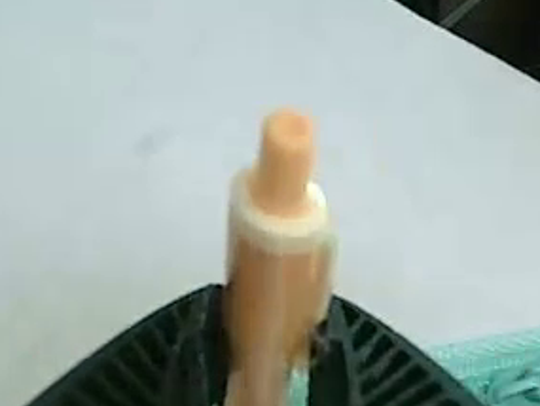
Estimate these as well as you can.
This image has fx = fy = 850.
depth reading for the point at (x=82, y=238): 17.0 in.
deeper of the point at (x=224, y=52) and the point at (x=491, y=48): The point at (x=491, y=48).
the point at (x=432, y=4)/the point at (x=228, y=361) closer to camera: The point at (x=228, y=361).
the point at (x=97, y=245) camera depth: 16.9 in.
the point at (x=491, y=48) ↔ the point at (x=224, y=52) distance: 41.1 in.
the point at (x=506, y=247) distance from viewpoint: 17.1 in.
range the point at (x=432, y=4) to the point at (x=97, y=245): 36.4 in.
